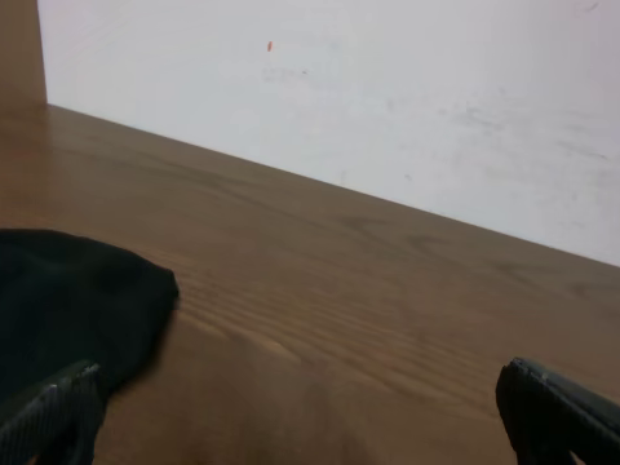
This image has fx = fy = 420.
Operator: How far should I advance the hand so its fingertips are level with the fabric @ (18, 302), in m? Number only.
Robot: 0.14
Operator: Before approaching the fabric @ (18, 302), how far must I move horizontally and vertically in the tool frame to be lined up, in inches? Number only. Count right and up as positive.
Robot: -7, -3
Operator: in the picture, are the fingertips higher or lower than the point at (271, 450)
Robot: higher
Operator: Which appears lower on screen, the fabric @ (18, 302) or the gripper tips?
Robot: the gripper tips
